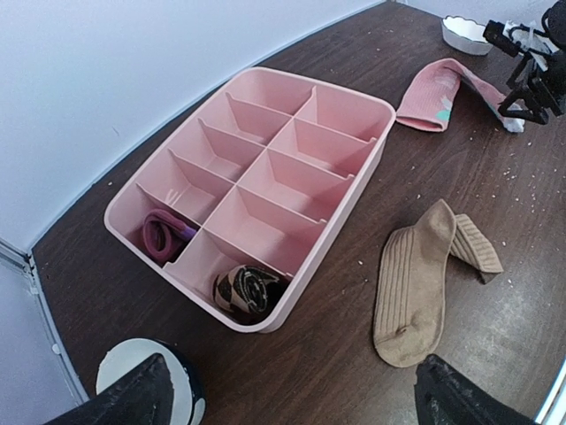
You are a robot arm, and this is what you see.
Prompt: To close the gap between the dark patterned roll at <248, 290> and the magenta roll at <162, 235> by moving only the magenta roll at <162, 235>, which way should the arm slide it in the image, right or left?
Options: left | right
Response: right

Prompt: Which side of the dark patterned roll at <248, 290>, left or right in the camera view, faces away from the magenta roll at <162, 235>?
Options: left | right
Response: right

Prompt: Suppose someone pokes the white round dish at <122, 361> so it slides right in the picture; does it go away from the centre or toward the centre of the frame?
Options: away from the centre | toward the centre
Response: toward the centre

